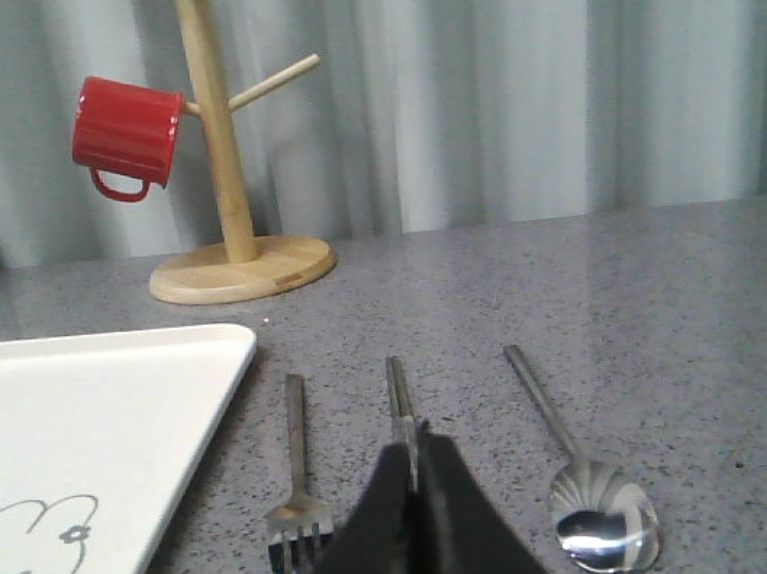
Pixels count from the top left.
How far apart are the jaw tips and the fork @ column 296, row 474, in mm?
204
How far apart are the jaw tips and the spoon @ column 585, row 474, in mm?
190
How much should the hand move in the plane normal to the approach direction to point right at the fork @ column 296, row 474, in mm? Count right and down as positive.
(-52, 109)
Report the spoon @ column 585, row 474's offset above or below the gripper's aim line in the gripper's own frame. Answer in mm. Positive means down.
97
